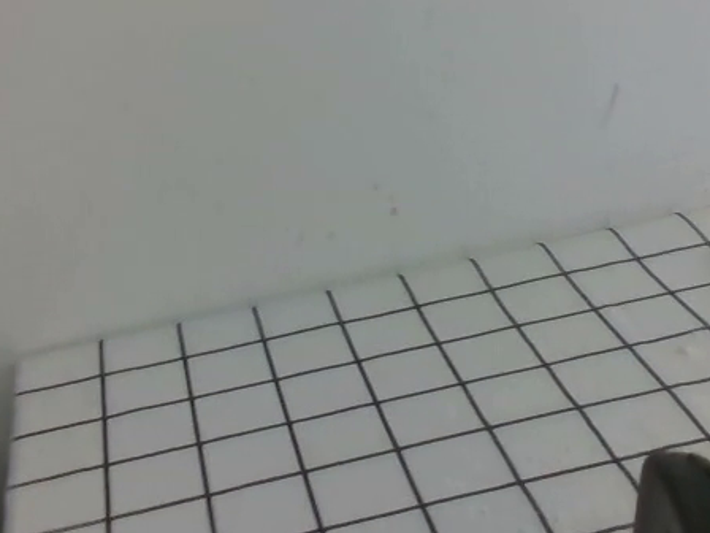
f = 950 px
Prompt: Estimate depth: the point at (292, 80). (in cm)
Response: 52.7 cm

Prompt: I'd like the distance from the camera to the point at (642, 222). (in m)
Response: 0.632 m

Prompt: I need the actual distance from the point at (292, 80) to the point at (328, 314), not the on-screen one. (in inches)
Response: 5.8 in

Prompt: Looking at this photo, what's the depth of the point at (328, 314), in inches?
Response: 23.0 in

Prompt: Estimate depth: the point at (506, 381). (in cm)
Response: 51.3 cm

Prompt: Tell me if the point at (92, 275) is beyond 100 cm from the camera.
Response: no

